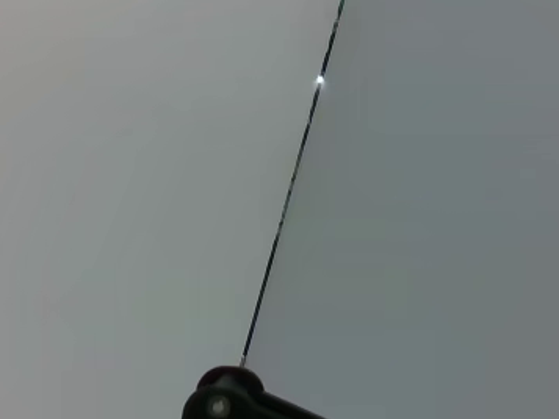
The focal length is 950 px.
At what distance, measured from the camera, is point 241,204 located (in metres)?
0.89

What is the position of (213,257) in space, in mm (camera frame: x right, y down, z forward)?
(-61, 44, 871)

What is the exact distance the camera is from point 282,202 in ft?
2.99

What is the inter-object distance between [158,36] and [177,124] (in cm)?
7.7

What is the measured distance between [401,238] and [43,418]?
333mm

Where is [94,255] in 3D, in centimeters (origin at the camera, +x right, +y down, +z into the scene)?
(-15.8, 4.0, 81.1)

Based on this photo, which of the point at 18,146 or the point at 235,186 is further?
the point at 235,186

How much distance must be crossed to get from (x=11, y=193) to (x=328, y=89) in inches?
12.56

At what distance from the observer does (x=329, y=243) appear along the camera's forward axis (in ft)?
2.76

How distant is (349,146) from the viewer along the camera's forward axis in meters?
0.86

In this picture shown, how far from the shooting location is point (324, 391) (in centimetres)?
77.9

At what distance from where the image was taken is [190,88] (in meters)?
0.86

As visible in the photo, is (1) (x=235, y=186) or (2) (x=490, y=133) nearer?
(2) (x=490, y=133)

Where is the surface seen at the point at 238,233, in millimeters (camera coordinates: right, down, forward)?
(-38, 23, 885)

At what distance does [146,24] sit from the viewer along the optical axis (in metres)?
0.83

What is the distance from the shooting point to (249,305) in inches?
35.16

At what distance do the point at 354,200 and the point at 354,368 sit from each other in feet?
0.50

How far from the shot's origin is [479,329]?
26.15 inches

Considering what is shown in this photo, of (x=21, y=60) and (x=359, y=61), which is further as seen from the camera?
(x=359, y=61)

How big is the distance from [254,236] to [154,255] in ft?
0.34

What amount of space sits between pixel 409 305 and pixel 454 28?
23.8 centimetres
